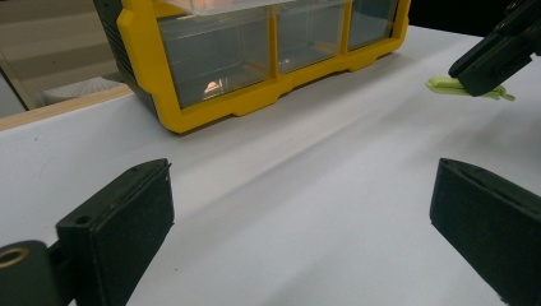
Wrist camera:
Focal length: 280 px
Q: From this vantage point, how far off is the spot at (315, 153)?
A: Around 24.8 cm.
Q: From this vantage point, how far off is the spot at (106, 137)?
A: Around 28.0 cm.
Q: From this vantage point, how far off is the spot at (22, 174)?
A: Around 23.8 cm.
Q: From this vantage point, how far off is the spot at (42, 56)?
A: Around 107.5 cm.
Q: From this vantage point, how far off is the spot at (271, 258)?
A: Around 16.8 cm.
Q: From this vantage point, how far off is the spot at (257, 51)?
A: Around 29.4 cm.
